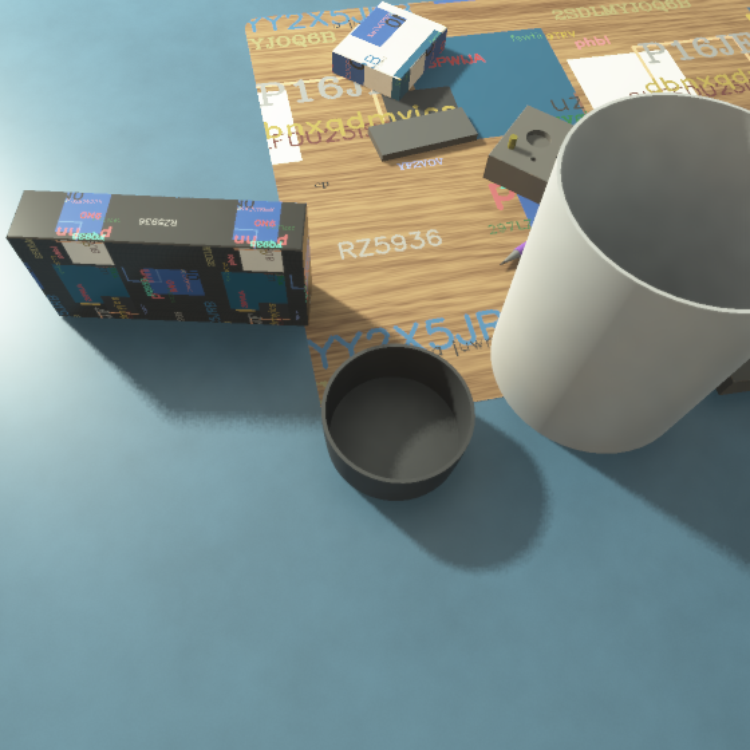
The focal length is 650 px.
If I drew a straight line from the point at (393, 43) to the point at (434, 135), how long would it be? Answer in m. ~0.10 m
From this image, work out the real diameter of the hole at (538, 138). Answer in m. ~0.02 m
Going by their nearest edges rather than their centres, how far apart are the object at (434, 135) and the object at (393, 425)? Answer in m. ~0.19 m
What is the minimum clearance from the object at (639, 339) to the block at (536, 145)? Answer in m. ~0.07 m
